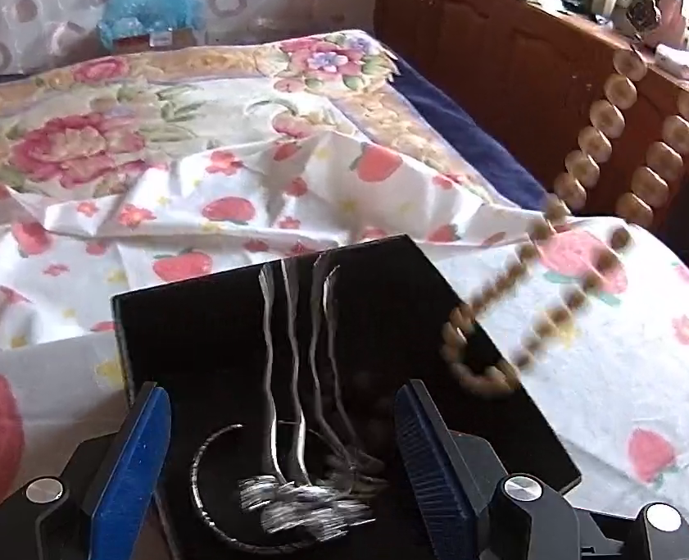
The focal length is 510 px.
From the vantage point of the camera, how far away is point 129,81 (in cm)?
102.4

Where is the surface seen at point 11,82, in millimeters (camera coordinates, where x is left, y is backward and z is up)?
(801, -965, 485)

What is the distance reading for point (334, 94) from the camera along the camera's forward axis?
3.633 feet

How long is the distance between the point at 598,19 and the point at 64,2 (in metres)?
1.876

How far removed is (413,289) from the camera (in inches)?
8.46

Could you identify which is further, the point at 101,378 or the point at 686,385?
the point at 686,385

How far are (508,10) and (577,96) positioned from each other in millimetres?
385

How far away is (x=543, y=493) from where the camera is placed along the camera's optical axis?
7.5 centimetres

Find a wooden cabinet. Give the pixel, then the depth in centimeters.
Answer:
(532,52), 138.1 centimeters

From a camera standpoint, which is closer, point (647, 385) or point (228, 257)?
point (647, 385)

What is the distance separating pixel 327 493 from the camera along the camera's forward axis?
6.72 inches

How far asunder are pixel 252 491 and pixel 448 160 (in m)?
0.874

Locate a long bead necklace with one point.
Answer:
[671, 126]

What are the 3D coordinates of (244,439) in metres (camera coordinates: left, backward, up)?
(0.038, -0.185, -0.062)

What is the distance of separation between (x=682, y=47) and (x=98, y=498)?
65.97 inches

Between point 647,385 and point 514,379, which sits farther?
point 647,385

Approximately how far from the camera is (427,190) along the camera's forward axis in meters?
0.696

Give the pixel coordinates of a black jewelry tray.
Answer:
(204, 323)

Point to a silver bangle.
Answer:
[202, 511]

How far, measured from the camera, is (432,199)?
2.257 feet

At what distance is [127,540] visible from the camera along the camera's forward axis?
74 mm
